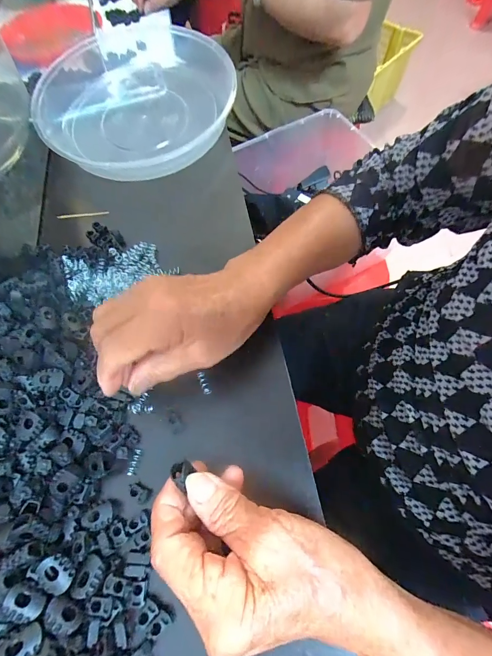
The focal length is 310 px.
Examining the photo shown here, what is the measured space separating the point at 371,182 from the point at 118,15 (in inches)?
34.80

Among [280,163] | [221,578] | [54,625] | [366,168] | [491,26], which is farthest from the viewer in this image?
[491,26]

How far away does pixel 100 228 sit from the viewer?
32.4 centimetres

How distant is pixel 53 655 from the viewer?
0.176 meters

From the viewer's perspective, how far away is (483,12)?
1.708 m

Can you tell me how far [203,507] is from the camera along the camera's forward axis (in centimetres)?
17.4

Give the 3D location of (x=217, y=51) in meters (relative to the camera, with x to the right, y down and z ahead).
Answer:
(-0.034, -0.328, 0.374)

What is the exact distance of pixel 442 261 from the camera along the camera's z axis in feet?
1.563

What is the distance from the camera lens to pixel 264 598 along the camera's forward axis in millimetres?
134

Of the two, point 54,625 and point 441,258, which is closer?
point 54,625

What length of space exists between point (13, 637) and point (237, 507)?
145 millimetres

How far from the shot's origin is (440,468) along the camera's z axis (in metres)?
0.248

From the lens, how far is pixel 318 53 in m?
0.640

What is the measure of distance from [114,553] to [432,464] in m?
0.245

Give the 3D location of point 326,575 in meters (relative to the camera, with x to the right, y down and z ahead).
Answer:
(0.038, 0.115, 0.145)

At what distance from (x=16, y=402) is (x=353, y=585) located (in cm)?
24.0

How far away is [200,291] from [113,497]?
0.165 metres

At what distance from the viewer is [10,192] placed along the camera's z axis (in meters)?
0.335

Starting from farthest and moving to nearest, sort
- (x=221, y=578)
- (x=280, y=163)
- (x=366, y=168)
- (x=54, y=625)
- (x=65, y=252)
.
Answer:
(x=280, y=163), (x=65, y=252), (x=366, y=168), (x=54, y=625), (x=221, y=578)

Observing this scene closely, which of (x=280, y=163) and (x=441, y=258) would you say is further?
(x=280, y=163)

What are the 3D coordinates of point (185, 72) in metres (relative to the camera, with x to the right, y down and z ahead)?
(-0.082, -0.344, 0.424)

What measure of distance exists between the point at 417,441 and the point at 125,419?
0.241 metres

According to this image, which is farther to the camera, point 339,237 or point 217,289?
point 339,237
